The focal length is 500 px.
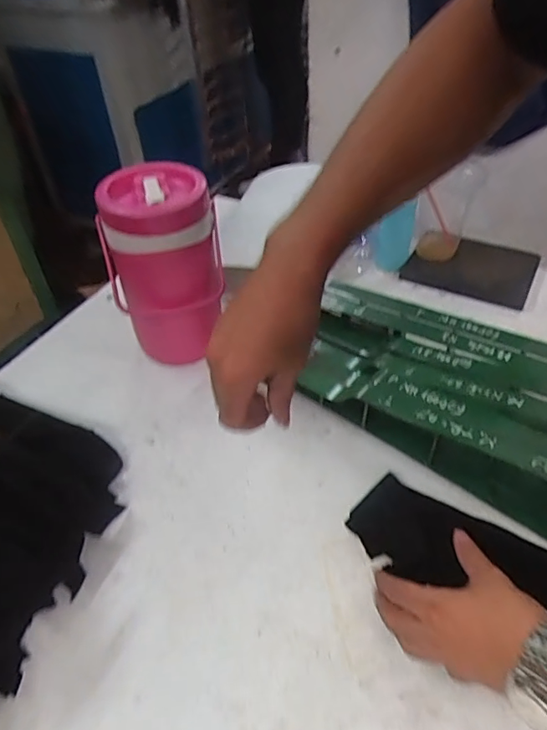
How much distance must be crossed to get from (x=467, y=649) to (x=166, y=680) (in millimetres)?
264

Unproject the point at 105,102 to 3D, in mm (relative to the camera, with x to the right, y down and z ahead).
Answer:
(-722, -1128, 2155)

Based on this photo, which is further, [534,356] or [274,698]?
[534,356]

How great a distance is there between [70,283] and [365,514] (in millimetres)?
1760

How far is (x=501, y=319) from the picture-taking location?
0.806 m

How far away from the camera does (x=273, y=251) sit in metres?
0.363

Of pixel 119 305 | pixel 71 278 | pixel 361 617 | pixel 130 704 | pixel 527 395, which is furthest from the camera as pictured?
pixel 71 278

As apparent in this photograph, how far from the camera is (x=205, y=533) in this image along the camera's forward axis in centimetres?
55.4

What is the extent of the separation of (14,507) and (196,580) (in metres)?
0.192

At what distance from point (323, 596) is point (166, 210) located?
0.440 meters

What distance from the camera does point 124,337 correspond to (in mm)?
792

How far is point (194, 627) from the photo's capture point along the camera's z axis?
0.482 metres

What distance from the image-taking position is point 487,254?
881 mm

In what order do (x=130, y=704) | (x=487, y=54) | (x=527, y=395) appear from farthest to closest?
(x=527, y=395)
(x=130, y=704)
(x=487, y=54)

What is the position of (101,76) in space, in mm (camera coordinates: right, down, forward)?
(-660, -1106, 1922)

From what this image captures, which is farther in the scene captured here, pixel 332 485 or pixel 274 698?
pixel 332 485

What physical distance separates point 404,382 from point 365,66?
0.680m

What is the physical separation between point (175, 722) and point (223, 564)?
0.462 ft

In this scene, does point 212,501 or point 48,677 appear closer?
point 48,677

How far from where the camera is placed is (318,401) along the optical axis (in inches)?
25.67

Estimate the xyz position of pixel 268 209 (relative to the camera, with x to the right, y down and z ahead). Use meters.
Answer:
(-0.009, -0.292, 0.944)

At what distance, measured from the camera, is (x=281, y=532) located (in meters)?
0.548

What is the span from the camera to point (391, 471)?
1.919 ft
